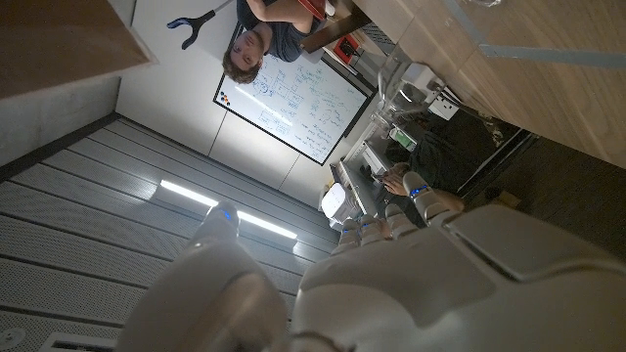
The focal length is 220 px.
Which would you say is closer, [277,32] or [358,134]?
[277,32]

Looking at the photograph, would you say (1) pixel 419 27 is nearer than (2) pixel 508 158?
Yes

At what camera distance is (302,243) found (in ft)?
7.727

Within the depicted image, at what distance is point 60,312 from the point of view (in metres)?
0.989

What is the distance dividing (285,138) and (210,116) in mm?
779

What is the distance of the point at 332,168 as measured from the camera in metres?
2.571

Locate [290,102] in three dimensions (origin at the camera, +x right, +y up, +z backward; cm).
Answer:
(-21.1, 71.4, -198.8)

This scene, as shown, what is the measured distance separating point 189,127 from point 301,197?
1.445 metres

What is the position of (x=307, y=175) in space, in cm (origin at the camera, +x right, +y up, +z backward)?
(-7.9, 12.9, -268.8)

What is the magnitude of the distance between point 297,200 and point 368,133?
46.90 inches

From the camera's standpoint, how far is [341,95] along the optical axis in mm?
1999

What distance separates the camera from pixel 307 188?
2782mm

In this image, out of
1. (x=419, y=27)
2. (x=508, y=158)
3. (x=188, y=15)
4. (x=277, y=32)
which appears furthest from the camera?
(x=188, y=15)

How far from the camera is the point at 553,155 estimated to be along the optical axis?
1.331 m

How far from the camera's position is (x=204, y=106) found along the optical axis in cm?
212.3

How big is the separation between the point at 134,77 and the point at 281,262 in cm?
201.3

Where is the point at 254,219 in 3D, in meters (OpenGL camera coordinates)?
(-0.547, -0.277, -2.002)

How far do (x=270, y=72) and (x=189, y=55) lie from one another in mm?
736

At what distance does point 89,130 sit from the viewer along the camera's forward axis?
1.758m

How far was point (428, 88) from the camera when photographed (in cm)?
20.7

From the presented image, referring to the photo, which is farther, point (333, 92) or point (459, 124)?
point (333, 92)

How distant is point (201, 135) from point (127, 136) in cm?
59.3

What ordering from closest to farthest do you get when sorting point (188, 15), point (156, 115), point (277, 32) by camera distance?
point (277, 32), point (188, 15), point (156, 115)
